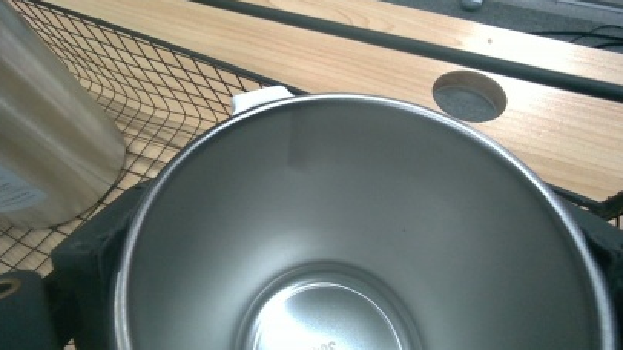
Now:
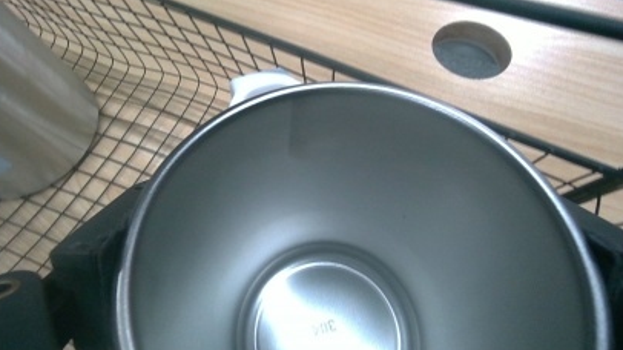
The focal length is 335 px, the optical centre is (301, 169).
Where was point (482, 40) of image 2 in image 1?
[479, 87]
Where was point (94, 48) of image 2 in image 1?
[125, 93]
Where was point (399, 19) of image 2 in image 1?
[401, 68]
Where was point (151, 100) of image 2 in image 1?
[173, 140]
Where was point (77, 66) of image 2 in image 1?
[108, 109]
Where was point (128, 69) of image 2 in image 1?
[154, 112]
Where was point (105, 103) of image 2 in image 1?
[131, 142]
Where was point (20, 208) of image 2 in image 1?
[48, 237]
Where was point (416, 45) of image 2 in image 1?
[417, 91]
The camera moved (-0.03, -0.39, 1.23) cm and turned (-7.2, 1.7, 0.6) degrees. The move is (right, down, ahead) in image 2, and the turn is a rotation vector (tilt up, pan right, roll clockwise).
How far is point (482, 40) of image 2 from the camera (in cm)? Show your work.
In image 1: (479, 87)
Lens distortion: small
Corrected for the turn = (479, 87) rotated by (7.2, -1.7, -0.6) degrees = (472, 40)
Parallax in x = 472 - 482 = -10 px
Pixels from centre = 472 - 301 = 171 px
Depth = (focal length * move right - pixels from centre * move ahead) / parallax = (335 * (-0.03) - 171 * 1.23) / (-10) = (-10.05 - 210.33) / (-10) = -220.38 / (-10) = 22.0 cm
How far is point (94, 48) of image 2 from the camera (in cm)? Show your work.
In image 1: (125, 93)
Lens distortion: small
Corrected for the turn = (125, 93) rotated by (7.2, -1.7, -0.6) degrees = (104, 48)
Parallax in x = 104 - 94 = 10 px
Pixels from centre = 104 - 301 = -197 px
Depth = (focal length * move right - pixels from centre * move ahead) / parallax = (335 * (-0.03) - (-197) * 1.23) / 10 = (-10.05 - (-242.31)) / 10 = 232.26 / 10 = 23.2 cm
